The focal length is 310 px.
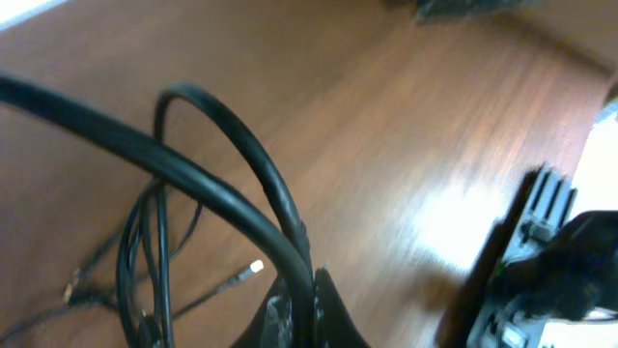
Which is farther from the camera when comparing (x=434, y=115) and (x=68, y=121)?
(x=434, y=115)

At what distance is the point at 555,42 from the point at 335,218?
2.011 feet

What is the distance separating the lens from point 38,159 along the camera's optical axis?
37.9 centimetres

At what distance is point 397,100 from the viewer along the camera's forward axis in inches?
19.68

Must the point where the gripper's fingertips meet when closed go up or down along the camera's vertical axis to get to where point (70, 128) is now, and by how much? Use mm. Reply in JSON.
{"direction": "up", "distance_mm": 43}

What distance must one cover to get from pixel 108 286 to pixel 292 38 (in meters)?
0.441

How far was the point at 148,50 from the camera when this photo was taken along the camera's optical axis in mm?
473

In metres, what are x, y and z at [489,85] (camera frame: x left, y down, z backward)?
(-0.315, -0.156, -0.546)

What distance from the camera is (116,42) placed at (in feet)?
1.549

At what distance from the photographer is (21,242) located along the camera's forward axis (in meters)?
0.337

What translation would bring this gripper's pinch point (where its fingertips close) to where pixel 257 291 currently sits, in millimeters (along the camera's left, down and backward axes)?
(58, 96, -253)

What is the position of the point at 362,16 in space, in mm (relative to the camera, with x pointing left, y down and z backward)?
(-97, -291, -576)

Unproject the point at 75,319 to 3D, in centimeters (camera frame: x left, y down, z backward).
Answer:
(23.6, 14.6, -31.3)

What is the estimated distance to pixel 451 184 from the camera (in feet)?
1.465

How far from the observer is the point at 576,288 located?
0.264 meters

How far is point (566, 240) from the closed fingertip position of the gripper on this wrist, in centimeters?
29.4

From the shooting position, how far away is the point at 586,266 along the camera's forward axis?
0.842 feet

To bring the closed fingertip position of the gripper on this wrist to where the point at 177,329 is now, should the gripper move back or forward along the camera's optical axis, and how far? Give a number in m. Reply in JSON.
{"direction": "forward", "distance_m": 0.227}

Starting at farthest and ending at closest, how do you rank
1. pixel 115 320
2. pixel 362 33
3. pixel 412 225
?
pixel 362 33
pixel 412 225
pixel 115 320

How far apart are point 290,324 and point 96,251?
36.8 centimetres

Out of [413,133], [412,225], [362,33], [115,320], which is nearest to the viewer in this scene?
[115,320]

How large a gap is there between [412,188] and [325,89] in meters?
0.200

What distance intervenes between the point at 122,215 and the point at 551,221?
1.791ft

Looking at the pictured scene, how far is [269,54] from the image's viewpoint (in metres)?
0.504

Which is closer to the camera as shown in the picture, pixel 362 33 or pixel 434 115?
pixel 434 115

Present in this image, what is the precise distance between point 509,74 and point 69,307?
73.0 cm

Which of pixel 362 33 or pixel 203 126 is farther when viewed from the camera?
pixel 362 33
